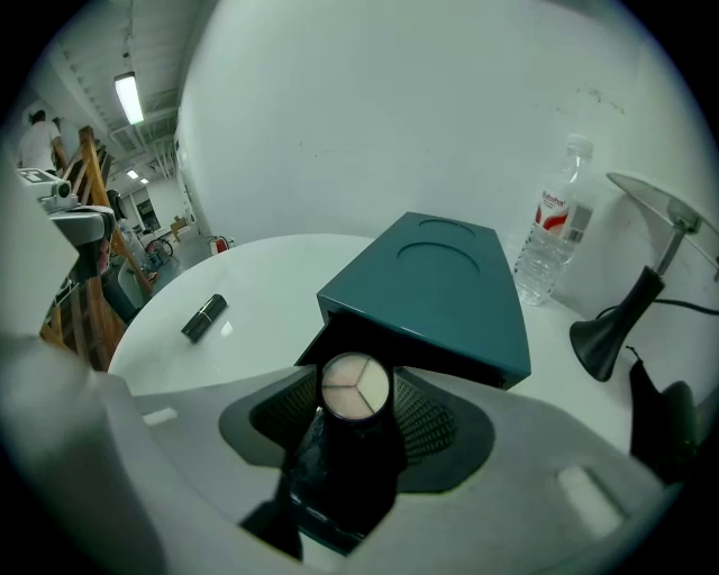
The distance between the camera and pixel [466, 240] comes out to 184 mm.
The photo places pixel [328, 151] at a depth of 318 mm.
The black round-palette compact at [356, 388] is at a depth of 109 mm.
